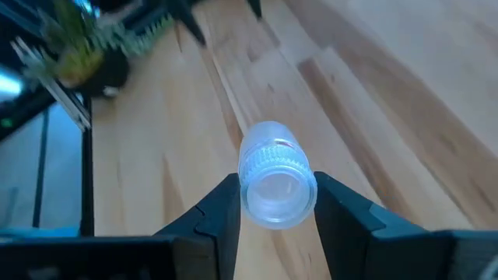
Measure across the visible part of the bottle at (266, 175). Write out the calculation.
Real size ≈ 2.7 cm
Opposite edges: (239, 178), (311, 171)
Apparent size = sqrt((311 - 239)^2 + (178 - 171)^2) = 72 px
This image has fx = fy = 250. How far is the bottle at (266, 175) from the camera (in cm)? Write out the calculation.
Depth = focal length * real size / apparent size = 250 * 2.7 / 72 = 9.4 cm
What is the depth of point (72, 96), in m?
0.397
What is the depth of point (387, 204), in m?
0.202
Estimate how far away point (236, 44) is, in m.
0.339
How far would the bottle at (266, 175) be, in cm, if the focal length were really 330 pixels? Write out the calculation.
Depth = focal length * real size / apparent size = 330 * 2.7 / 72 = 12.4 cm
